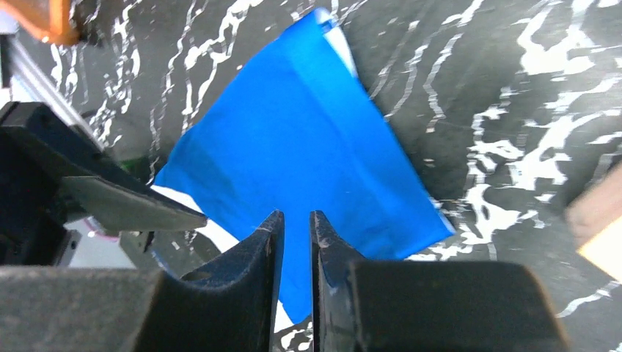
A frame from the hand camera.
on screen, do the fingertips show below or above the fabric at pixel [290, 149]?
below
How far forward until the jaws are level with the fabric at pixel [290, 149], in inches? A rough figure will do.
3 inches
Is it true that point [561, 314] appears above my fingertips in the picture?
no
